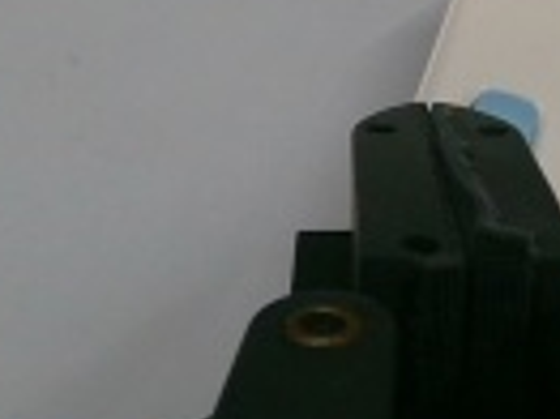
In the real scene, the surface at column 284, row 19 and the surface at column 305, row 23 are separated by 5 mm, point to point.
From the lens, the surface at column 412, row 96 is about 195 mm away.
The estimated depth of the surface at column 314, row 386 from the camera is 67 mm.
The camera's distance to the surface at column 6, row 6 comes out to 212 mm.
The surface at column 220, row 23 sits 206 mm from the camera.
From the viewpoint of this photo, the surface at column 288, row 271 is 178 mm away.
